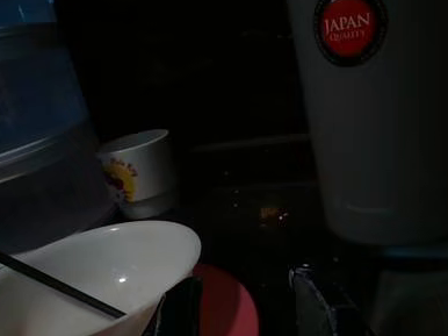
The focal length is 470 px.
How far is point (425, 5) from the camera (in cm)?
26.8
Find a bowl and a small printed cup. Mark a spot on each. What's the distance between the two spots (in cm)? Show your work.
Bowl: pixel (128, 262), depth ≈ 34.6 cm
Small printed cup: pixel (136, 159), depth ≈ 48.4 cm
Difference in the image plane ≈ 9.4 cm
Depth difference = 48.4 - 34.6 = 13.8 cm
Total distance = √(difference in the image plane² + depth difference²) = √(9.4² + 13.8²) = 16.7 cm
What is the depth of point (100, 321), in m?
0.307
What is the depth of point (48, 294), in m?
0.325
